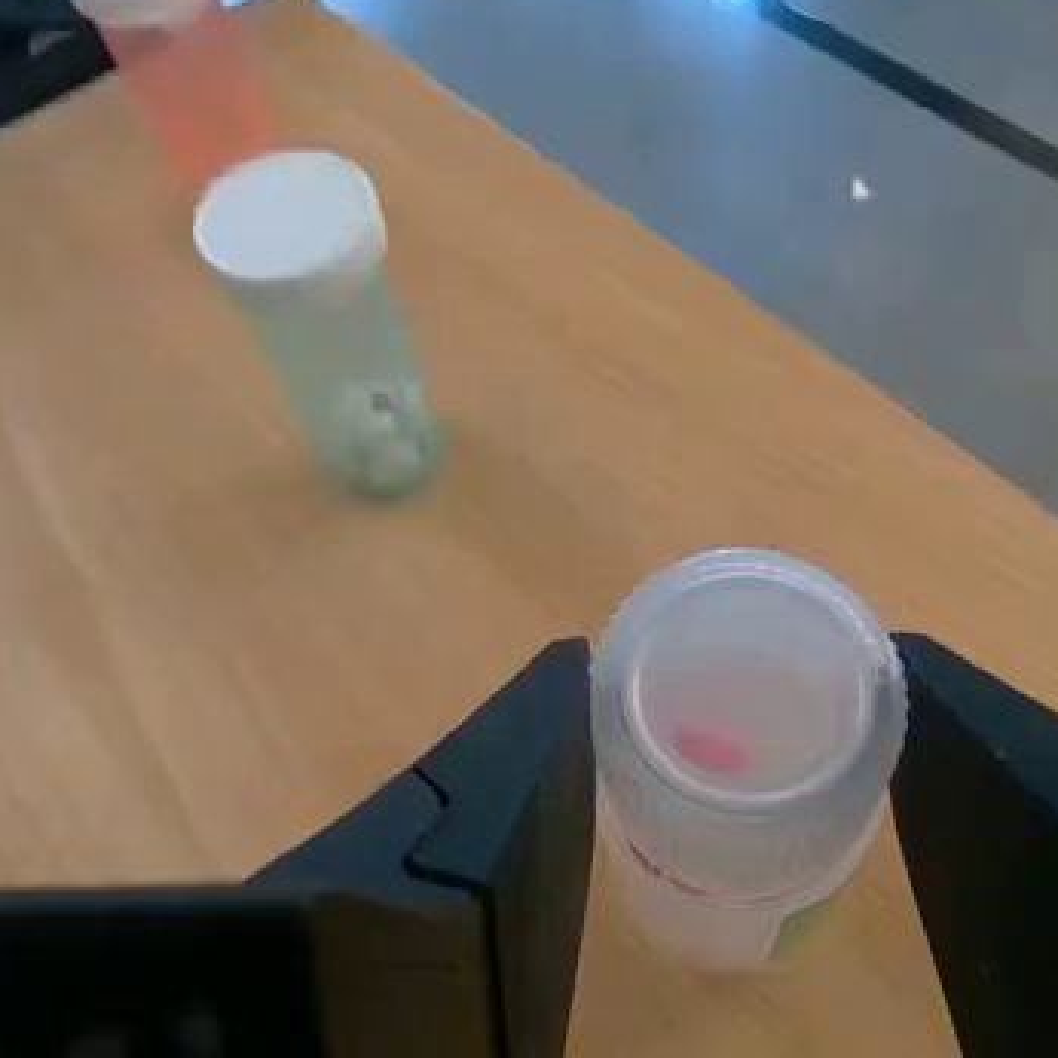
Question: For a two-finger grasp, how wide is the white cap at (288,227)?
Answer: 2.6 cm

